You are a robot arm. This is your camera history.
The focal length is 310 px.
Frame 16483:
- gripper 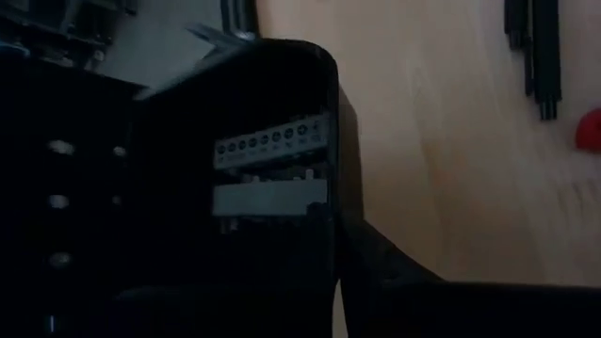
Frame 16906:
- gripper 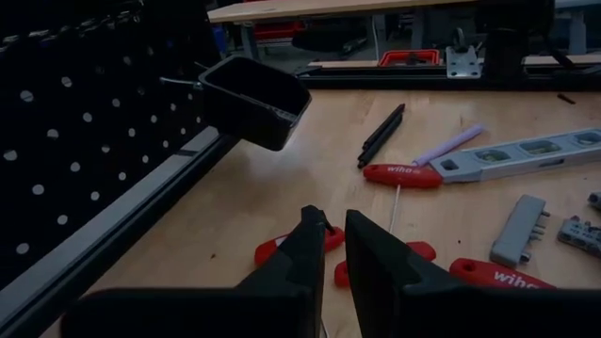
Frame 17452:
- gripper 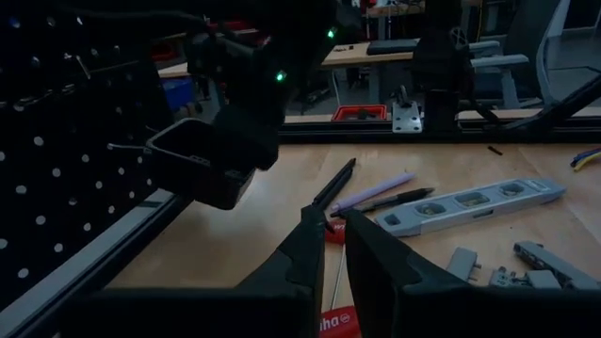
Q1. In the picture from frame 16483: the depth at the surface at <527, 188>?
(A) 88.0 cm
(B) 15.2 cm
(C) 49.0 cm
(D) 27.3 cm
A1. (B) 15.2 cm

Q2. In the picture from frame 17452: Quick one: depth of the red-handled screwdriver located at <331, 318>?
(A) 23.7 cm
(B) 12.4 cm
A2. (A) 23.7 cm

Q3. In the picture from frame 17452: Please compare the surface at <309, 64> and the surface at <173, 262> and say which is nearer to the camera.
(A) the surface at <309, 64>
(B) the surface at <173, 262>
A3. (A) the surface at <309, 64>

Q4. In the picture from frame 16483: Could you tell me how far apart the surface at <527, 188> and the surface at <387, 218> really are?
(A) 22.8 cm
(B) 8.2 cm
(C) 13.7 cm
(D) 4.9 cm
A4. (B) 8.2 cm

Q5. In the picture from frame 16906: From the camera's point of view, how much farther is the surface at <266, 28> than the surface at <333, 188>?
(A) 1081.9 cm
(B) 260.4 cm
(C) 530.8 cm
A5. (B) 260.4 cm

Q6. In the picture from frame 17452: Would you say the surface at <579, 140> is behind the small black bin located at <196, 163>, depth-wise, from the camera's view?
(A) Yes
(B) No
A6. (A) Yes

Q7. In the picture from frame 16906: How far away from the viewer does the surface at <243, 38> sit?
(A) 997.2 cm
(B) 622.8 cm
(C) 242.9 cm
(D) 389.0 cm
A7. (C) 242.9 cm

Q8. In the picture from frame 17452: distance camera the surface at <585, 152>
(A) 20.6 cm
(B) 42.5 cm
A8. (B) 42.5 cm

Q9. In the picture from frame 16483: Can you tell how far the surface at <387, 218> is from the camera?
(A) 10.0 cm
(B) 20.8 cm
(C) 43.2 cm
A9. (B) 20.8 cm

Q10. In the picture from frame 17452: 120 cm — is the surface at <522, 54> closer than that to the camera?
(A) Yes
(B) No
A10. (B) No

